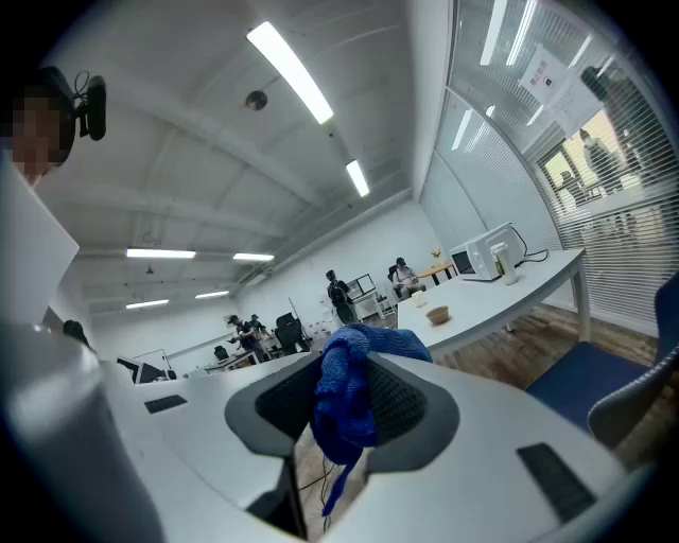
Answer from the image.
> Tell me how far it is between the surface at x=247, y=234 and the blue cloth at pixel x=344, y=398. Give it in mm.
4840
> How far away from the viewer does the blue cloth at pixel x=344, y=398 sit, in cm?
9.0
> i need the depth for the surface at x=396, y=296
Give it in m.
4.225
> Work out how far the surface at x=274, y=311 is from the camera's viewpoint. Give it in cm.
559.2
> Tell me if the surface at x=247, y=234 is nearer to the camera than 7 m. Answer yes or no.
Yes.
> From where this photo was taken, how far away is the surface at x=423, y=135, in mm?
1873
